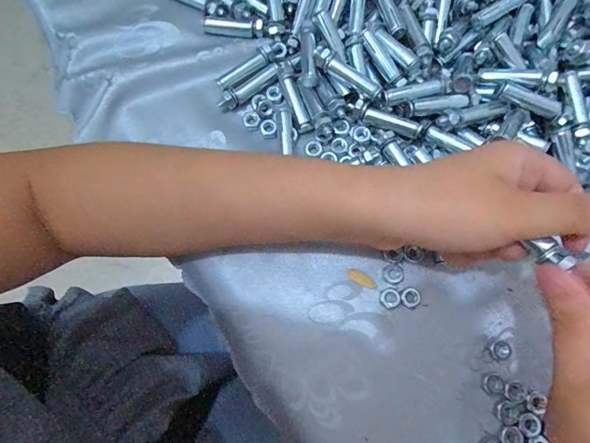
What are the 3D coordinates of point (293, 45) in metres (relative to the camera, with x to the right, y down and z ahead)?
(-0.001, -0.139, 0.293)

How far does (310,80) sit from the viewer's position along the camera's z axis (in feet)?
0.909

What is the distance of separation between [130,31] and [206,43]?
0.211 ft

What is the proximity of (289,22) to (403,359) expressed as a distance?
265 mm

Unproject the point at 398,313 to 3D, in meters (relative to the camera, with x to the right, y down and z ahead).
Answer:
(0.070, 0.062, 0.248)

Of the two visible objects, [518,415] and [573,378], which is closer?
[573,378]

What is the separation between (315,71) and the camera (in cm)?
27.4

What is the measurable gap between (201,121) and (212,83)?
0.102 feet

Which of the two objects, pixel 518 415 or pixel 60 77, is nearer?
pixel 518 415

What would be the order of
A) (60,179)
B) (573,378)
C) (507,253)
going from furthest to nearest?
(60,179) → (507,253) → (573,378)

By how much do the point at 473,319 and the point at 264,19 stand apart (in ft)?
0.889

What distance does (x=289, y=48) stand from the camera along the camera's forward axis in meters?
0.297

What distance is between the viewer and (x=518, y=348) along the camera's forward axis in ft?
0.792

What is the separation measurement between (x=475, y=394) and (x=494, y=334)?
0.041 metres

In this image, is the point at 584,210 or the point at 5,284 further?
the point at 5,284

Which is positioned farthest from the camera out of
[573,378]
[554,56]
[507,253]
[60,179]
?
[554,56]

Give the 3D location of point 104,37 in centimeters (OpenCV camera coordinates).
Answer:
(-15.5, -15.0, 30.3)

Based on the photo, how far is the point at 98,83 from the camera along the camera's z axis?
29.3 centimetres

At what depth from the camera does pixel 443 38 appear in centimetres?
27.8

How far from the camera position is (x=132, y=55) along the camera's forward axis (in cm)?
29.9

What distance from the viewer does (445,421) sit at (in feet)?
0.756

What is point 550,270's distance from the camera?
0.168m

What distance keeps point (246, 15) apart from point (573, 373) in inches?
12.39
